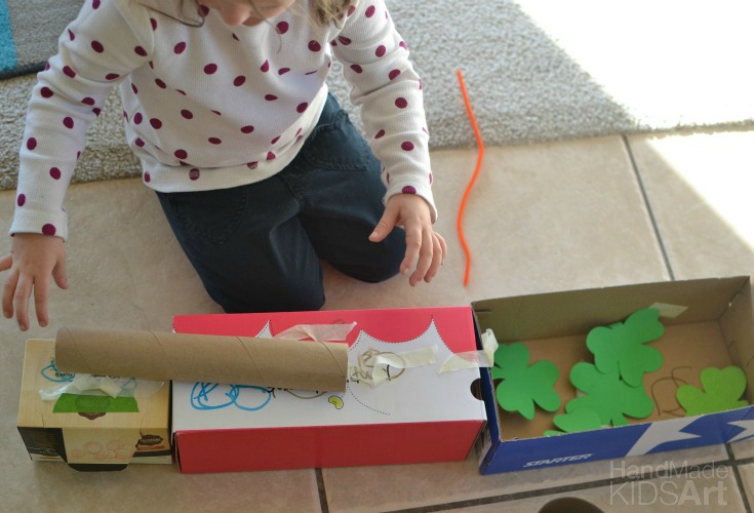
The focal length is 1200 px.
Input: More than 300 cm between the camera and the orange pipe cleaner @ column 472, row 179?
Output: No.
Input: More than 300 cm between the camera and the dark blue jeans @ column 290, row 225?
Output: No.
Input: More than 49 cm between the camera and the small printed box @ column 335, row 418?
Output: Yes.
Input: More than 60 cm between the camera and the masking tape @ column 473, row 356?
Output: Yes.
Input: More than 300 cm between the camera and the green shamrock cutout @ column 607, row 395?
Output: No.
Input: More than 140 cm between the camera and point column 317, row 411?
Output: No.
